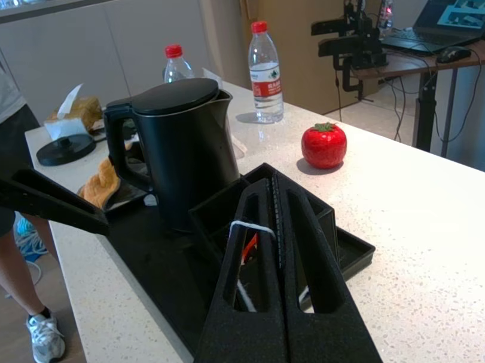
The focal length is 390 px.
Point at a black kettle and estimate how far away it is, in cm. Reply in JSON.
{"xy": [179, 111], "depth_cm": 47.9}
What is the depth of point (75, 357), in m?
1.402
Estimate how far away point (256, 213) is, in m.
0.117
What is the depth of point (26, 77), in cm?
203.8
